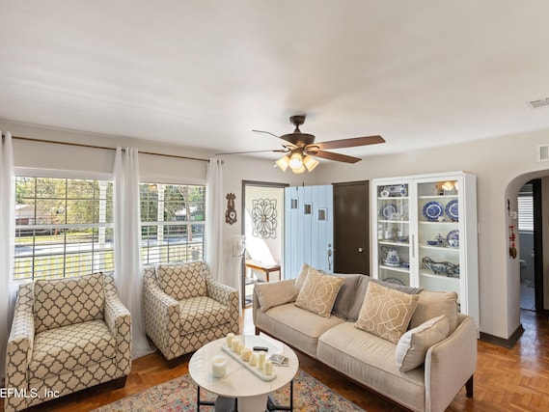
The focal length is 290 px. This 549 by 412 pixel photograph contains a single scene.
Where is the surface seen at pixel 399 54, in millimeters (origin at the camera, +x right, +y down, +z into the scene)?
(682, -828, 1628)

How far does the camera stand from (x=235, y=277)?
4317mm

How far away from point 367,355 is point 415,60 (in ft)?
6.78

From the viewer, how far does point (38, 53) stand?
1540 mm

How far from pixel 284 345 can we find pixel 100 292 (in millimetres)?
1964

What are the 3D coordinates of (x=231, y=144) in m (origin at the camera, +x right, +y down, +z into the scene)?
(-0.57, -0.79, 3.73)

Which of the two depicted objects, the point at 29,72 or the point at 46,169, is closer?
the point at 29,72

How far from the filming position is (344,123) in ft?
9.53

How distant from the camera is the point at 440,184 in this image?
12.4 ft

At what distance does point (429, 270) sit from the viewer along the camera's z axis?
3.96m

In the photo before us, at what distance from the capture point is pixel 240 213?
14.6 feet

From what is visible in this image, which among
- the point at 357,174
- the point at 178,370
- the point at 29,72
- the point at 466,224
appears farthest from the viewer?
the point at 357,174

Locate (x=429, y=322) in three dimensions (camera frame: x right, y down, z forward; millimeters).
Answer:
(1124, 849, 2174)

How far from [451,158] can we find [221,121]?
118 inches

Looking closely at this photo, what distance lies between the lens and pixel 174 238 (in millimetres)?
3901

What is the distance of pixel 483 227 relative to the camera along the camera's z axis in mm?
3598

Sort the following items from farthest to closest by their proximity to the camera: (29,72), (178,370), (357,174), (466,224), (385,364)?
1. (357,174)
2. (466,224)
3. (178,370)
4. (385,364)
5. (29,72)

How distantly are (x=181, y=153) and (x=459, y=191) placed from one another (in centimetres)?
346

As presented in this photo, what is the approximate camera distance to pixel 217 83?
196cm

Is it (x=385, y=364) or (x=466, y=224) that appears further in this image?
(x=466, y=224)

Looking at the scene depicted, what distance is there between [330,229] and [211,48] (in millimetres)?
3492

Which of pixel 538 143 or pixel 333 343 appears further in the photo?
pixel 538 143

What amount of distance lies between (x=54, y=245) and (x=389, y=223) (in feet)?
13.9
